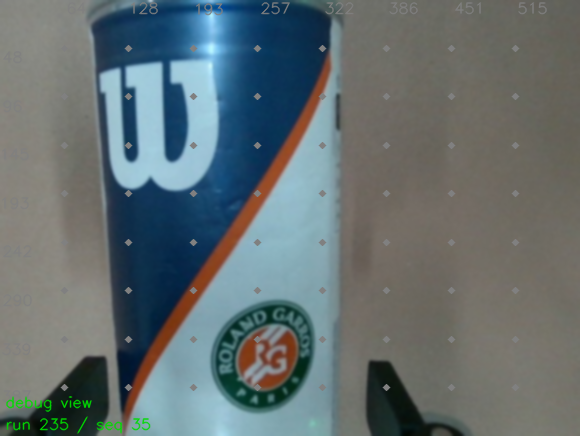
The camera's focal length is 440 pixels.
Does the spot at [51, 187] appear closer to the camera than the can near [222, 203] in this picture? No
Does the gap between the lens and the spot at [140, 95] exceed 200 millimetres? No
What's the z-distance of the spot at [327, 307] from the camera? 124 millimetres
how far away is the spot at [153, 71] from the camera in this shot 101 millimetres
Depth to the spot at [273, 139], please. 106 millimetres
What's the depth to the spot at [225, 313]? 109 millimetres
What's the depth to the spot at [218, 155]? 103 millimetres
